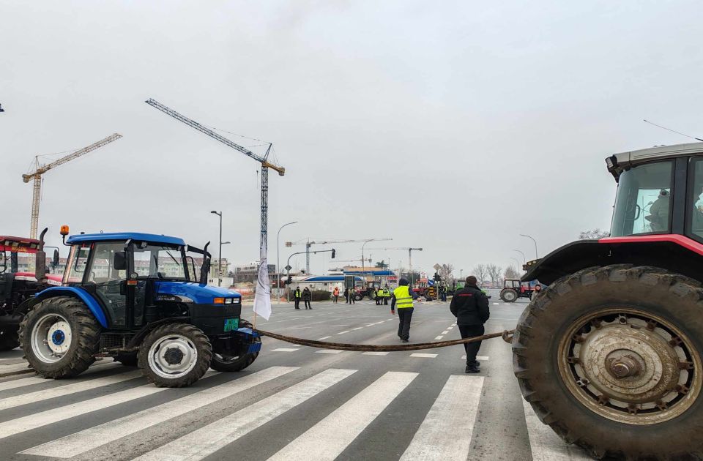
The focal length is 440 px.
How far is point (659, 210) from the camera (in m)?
3.81
